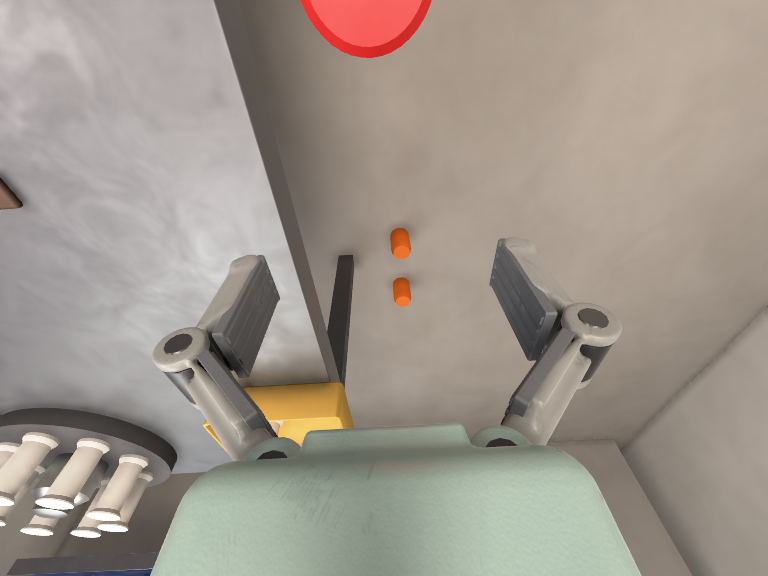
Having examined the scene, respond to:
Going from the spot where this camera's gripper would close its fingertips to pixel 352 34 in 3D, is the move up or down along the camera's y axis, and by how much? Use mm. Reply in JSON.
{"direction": "up", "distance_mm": 122}

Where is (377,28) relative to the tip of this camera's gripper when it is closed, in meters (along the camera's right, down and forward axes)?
(-0.003, -0.124, 0.022)

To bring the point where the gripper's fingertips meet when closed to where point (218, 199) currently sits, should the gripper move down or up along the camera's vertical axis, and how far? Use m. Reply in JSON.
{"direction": "up", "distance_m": 0.074}

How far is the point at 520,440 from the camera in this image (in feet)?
0.21

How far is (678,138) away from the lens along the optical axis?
95.1 centimetres

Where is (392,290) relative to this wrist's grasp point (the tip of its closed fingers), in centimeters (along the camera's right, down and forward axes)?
(3.7, 1.9, 118.2)

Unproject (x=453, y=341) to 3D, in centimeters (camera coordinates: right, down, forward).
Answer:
(34.7, 26.7, 154.6)

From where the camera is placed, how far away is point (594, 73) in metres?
0.84

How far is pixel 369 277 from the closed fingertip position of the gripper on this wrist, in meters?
1.14

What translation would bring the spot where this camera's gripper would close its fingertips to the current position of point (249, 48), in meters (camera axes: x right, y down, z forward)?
(-0.109, -0.187, 0.116)

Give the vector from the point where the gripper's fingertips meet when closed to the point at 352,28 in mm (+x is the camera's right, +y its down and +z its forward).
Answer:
(-15, -124, 22)

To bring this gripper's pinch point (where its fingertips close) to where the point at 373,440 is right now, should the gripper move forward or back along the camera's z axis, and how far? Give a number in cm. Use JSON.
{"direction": "back", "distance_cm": 7.7}

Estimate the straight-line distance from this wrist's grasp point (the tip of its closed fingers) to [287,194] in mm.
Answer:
235

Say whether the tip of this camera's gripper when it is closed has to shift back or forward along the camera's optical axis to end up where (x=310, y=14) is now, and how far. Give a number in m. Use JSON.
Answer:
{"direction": "forward", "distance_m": 0.020}

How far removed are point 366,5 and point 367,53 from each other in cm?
1.9

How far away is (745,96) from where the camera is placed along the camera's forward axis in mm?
882

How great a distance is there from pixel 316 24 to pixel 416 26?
0.169 ft

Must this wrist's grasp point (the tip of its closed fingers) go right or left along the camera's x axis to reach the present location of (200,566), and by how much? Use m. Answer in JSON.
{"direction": "left", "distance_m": 0.025}

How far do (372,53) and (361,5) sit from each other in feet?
0.07

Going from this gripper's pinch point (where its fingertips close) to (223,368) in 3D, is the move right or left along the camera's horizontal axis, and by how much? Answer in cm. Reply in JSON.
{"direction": "left", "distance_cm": 4.4}
